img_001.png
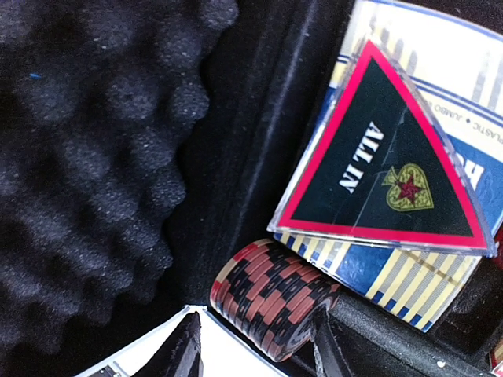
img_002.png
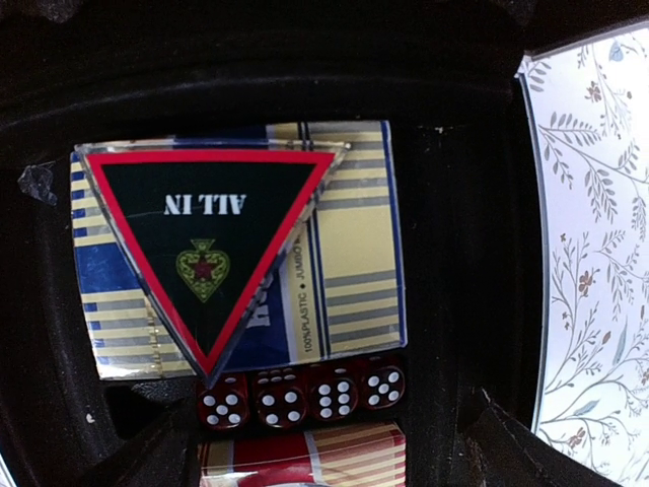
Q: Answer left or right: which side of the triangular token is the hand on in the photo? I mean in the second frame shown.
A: right
